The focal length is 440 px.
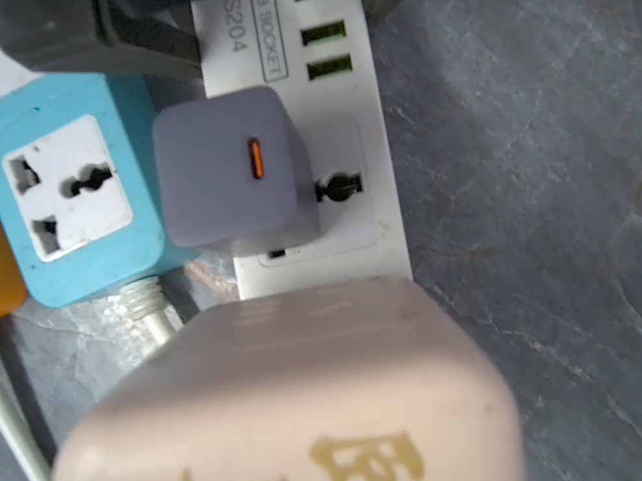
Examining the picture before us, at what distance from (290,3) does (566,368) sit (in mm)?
144

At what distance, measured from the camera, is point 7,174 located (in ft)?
0.441

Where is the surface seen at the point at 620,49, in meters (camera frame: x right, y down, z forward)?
(0.099, -0.059, 0.150)

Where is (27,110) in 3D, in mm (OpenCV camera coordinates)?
(-88, -36, 133)

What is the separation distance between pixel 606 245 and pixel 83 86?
0.572ft

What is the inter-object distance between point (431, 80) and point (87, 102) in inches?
4.34

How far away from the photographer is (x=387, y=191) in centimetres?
13.0

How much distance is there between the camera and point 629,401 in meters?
0.151

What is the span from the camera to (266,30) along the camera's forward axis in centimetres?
13.2

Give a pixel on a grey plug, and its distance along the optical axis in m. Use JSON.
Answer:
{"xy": [233, 166], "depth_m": 0.096}

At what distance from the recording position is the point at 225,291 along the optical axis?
0.161 m

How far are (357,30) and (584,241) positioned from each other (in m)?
0.100

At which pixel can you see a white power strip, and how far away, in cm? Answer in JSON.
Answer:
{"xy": [342, 105], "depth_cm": 13.1}

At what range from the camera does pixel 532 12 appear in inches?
5.96

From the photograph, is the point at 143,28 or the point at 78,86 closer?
the point at 143,28

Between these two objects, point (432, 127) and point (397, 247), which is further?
point (432, 127)

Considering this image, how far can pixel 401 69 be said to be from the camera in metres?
0.154

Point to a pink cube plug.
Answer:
[300,458]

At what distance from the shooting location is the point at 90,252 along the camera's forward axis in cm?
13.3

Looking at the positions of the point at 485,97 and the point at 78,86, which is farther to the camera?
the point at 485,97
